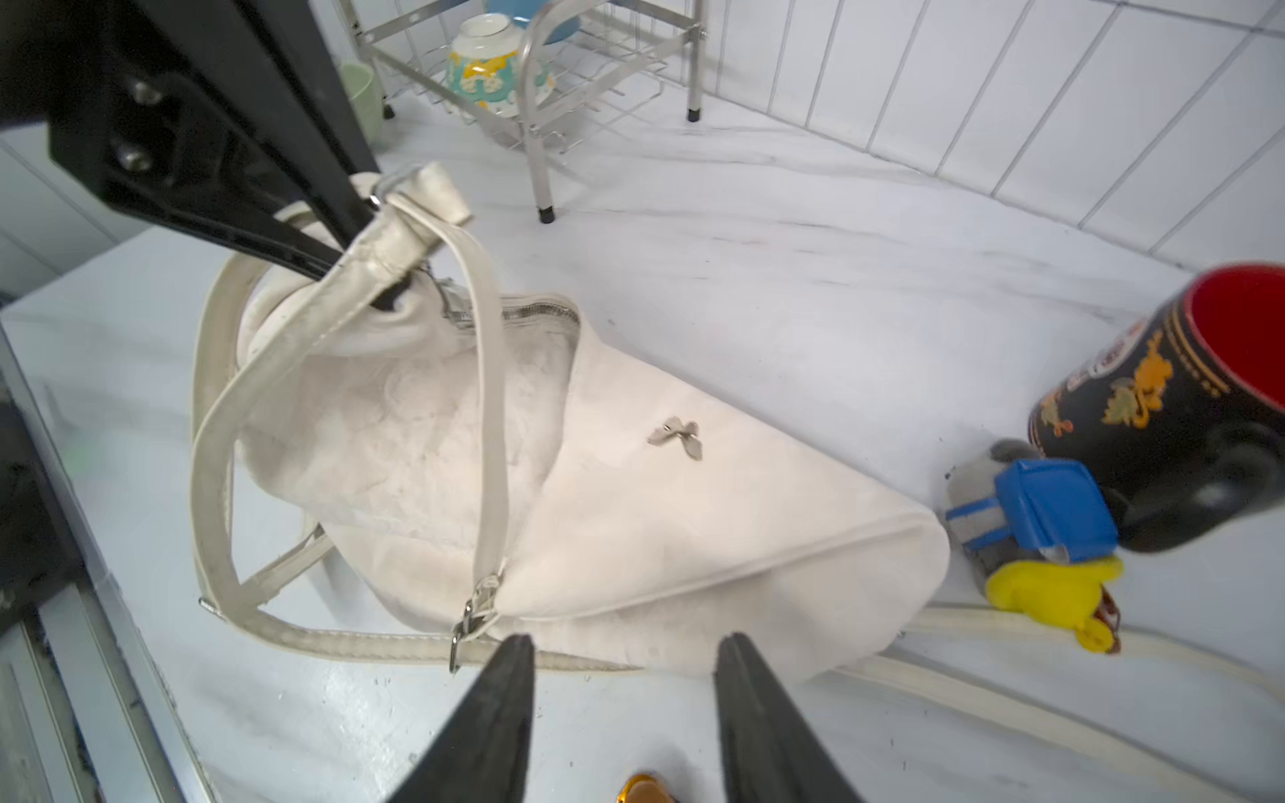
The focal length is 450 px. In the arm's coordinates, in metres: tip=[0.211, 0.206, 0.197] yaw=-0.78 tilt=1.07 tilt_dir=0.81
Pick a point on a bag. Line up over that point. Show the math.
Bag: pixel (751, 525)
Where the gripper would land: (639, 705)
Offset right in the image ≈ 0.053 m
Offset up in the image ≈ 0.061 m
Image right, in the arm's axes = (cos(yaw), sin(yaw)) = (cos(-0.78), sin(-0.78)) = (0.711, -0.703)
Image up, in the arm's axes = (-sin(yaw), cos(yaw)) = (0.703, 0.711)
Move = offset right × image right + offset up × image up = 0.053 × (0.711, -0.703) + 0.061 × (0.703, 0.711) = (0.081, 0.006) m
New position = tip + move = (0.211, 0.206) + (0.081, 0.006) = (0.292, 0.212) m
Distance to move = √(0.081² + 0.006²) = 0.081 m
Lined up already (within 0.02 m)? 0.081 ≥ 0.02, so no
